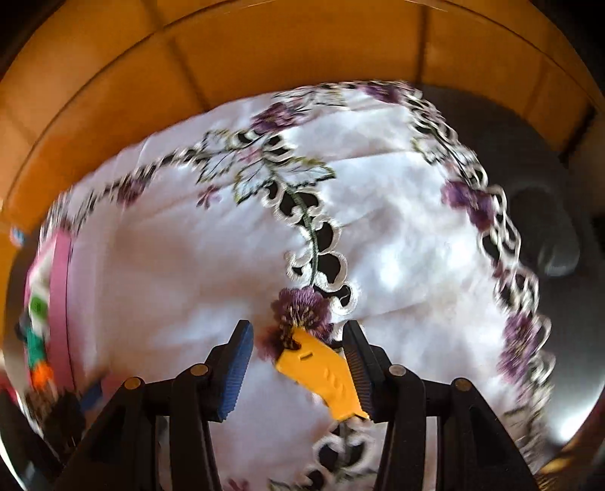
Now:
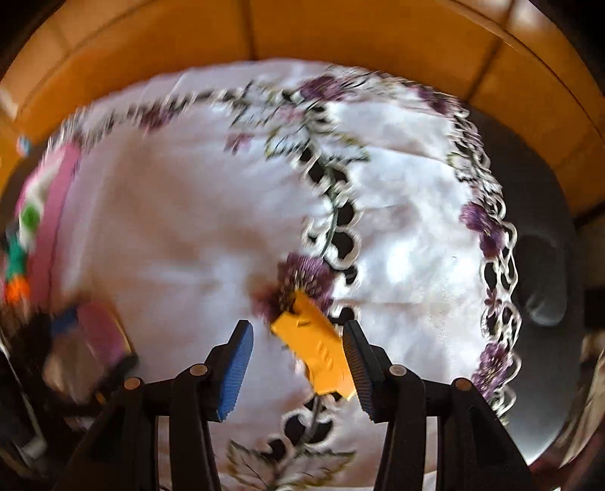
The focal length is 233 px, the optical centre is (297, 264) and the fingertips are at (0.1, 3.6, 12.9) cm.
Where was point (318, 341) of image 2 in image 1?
[325, 369]
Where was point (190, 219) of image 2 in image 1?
[182, 280]
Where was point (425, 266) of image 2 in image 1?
[418, 262]
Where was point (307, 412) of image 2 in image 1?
[336, 438]
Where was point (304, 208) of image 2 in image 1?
[283, 243]
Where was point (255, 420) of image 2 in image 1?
[288, 456]
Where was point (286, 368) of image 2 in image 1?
[304, 400]
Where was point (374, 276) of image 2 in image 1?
[369, 289]
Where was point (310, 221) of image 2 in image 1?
[292, 254]
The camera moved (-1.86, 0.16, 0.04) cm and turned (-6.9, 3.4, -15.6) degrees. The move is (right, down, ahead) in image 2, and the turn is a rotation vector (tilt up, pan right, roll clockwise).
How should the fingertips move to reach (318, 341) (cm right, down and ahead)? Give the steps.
Same point in image 1: (325, 369)
Lens distortion: small
Corrected for the turn = (325, 369) rotated by (6.9, -3.4, 15.6) degrees = (286, 339)
Parallax in x = 286 - 318 = -32 px
Pixels from centre = 286 - 297 = -11 px
Depth = (focal length · move right - pixels from centre · move ahead) / parallax = (233 · (-1.86) - (-11) · 0.04) / (-32) = (-433.38 - (-0.44)) / (-32) = -432.94 / (-32) = 13.5 cm
Right of the camera ≈ 1.3 cm
Down from the camera ≈ 4.7 cm
Offset = (right, down, depth) - fingertips = (1.3, 4.7, 13.5) - (0.1, 3.6, 12.9) = (1.2, 1.1, 0.6) cm
Between the fingers? maybe
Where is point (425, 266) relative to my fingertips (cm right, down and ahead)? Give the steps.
Same point in image 1: (418, 262)
Lens distortion: too large to triangulate
Estimated depth ≈ 16.2 cm
Right of the camera ≈ 10.0 cm
Down from the camera ≈ 0.1 cm
Offset = (right, down, depth) - fingertips = (10.0, 0.1, 16.2) - (0.1, 3.6, 12.9) = (9.9, -3.5, 3.3) cm
Between the fingers? no
